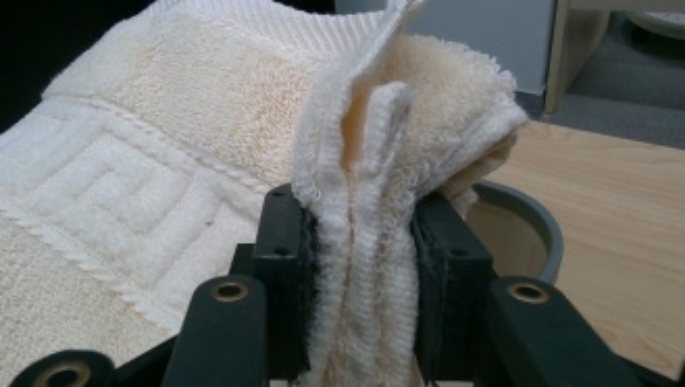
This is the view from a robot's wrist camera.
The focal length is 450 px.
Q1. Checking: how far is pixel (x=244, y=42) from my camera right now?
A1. about 0.120 metres

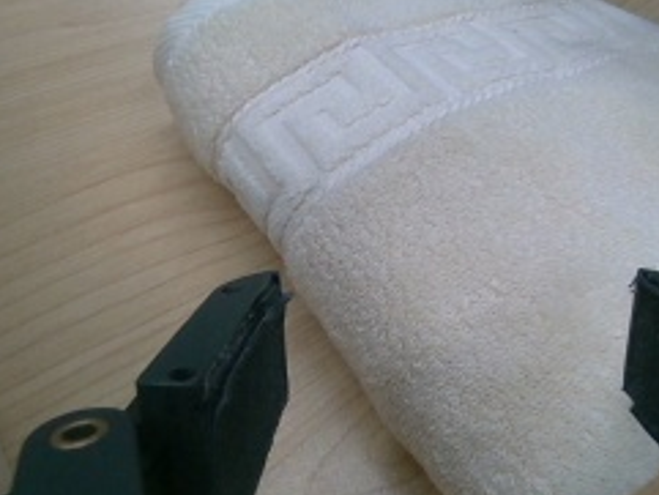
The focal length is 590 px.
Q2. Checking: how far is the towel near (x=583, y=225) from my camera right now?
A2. about 0.142 metres

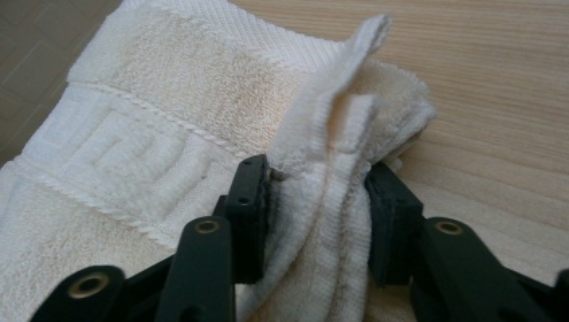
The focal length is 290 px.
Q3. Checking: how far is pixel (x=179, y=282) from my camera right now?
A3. about 0.052 metres

